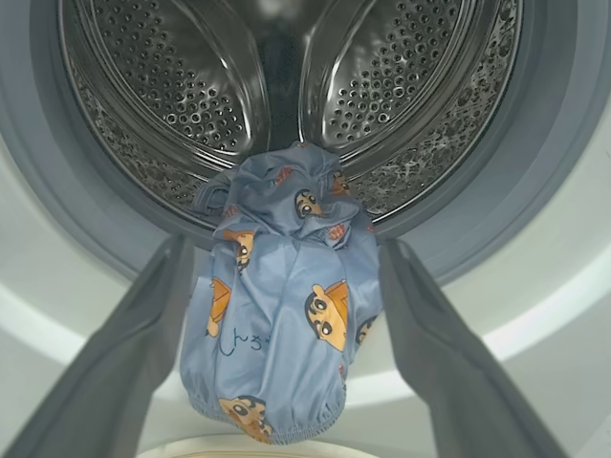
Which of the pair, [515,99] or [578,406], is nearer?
[515,99]

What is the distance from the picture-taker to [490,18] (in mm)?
547

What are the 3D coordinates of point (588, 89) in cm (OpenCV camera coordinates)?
(15.5, -7.6, 25.3)

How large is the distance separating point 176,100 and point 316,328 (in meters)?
0.42

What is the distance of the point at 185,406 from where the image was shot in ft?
1.24

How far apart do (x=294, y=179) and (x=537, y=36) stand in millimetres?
201

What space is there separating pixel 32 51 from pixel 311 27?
401mm

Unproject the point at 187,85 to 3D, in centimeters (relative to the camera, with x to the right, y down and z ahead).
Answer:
(-15.4, -18.7, 60.1)

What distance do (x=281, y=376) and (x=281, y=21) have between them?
0.43 metres

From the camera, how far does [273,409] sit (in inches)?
11.53

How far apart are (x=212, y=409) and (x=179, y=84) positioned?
1.419 feet

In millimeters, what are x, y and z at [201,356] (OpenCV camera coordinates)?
(-68, 83, 310)

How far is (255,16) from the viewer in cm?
55.4

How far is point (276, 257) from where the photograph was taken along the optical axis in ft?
1.14

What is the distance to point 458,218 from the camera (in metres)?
0.34

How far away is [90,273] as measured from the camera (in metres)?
0.32

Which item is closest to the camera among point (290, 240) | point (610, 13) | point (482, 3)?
point (610, 13)

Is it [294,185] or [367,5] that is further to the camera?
[367,5]

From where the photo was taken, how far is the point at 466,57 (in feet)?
1.94

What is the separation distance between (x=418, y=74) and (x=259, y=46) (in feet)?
0.70

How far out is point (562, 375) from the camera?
1.261 feet

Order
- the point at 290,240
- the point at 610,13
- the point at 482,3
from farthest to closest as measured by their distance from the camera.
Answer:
the point at 482,3 → the point at 290,240 → the point at 610,13
